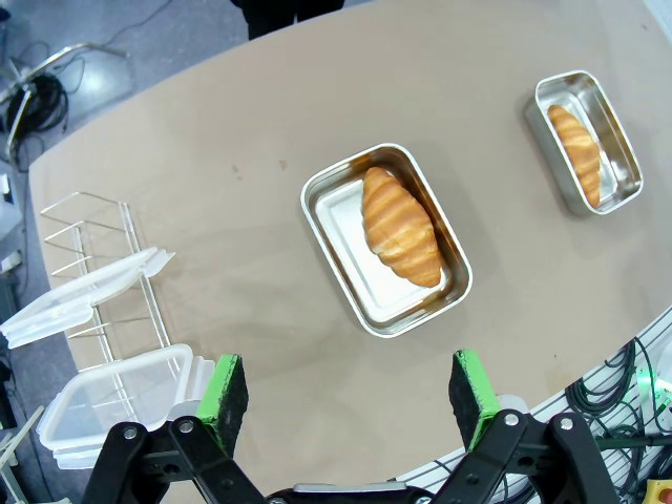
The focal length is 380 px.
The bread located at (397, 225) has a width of 6.8 cm.
